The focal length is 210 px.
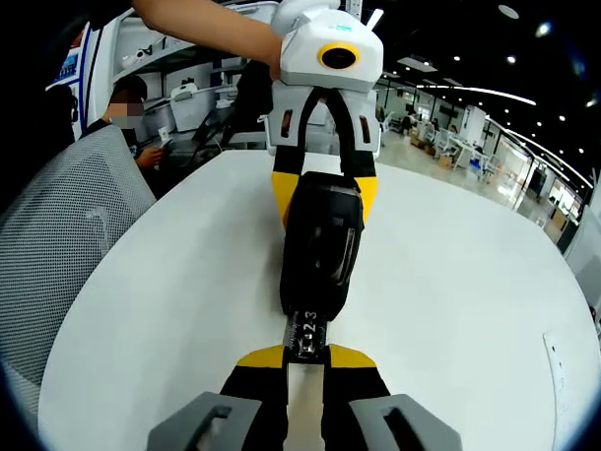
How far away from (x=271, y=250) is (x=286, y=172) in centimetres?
7.9

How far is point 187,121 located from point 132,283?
1.308 m

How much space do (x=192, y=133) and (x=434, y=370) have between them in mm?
1447

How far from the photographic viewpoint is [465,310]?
14.3cm

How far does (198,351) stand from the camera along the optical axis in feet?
0.361

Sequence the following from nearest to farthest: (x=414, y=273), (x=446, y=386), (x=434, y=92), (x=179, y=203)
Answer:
(x=446, y=386)
(x=414, y=273)
(x=179, y=203)
(x=434, y=92)

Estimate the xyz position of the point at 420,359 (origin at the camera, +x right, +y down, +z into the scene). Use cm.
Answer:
(8.8, 9.6, 11.0)

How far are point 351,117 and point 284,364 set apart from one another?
6.71 inches

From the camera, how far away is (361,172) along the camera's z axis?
0.157 metres

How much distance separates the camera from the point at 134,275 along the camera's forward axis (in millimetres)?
153

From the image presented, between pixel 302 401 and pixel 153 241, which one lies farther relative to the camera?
pixel 153 241

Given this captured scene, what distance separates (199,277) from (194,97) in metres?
1.265

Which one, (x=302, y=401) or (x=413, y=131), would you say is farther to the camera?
(x=413, y=131)

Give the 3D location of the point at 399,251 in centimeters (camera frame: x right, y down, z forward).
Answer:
(10.7, 2.7, 20.6)

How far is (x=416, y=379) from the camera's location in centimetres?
9.8

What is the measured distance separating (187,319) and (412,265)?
21.2cm

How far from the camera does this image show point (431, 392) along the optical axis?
8.8cm

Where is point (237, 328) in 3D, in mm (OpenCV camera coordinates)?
(-45, 71, 129)

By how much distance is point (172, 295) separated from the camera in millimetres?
143

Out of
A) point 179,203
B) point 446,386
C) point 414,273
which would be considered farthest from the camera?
point 179,203

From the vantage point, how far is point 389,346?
4.80 inches

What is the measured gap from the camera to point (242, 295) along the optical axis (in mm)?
152

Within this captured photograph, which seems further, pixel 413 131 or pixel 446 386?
pixel 413 131
